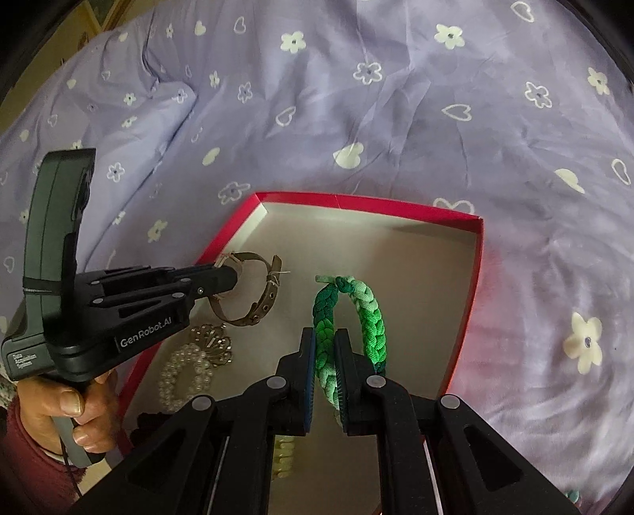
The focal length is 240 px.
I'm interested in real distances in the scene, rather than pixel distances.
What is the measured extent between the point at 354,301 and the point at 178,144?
55.5 cm

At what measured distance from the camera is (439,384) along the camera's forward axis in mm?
107

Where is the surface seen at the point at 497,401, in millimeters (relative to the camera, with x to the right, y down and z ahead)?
(97, 71, 94)

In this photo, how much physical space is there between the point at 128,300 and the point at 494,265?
226 millimetres

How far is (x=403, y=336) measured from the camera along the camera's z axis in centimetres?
13.3

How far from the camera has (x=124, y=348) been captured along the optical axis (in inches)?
3.08

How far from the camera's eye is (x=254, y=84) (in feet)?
1.082

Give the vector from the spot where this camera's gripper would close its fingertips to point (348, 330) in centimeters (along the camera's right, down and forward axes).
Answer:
(1.6, 0.0, 1.9)

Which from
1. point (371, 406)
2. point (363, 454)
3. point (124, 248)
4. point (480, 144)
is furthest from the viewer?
point (124, 248)

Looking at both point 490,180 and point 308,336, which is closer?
point 308,336

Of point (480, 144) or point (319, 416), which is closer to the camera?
point (319, 416)

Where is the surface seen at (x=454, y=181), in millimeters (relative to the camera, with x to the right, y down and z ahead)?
(114, -78, 177)

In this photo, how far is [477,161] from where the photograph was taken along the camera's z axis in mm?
172

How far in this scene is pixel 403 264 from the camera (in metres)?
0.159

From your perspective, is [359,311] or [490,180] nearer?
[359,311]

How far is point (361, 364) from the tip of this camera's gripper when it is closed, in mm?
43

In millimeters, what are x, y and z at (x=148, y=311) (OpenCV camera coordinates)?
(-82, 19, 94)

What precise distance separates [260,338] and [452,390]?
13.0 centimetres

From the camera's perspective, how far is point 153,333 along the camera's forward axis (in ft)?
0.314

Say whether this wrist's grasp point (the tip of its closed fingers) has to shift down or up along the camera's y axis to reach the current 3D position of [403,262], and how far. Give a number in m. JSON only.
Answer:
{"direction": "up", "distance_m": 0.043}

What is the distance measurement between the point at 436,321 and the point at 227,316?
0.154 metres

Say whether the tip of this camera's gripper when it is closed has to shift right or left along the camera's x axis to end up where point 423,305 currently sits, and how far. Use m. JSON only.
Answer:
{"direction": "right", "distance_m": 0.061}

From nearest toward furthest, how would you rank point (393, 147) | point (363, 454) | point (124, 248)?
1. point (363, 454)
2. point (393, 147)
3. point (124, 248)

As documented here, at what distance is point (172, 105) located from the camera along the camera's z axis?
1.321ft

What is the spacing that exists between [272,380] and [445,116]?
288 millimetres

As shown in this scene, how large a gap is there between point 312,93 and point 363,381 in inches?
14.24

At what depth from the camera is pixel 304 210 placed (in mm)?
216
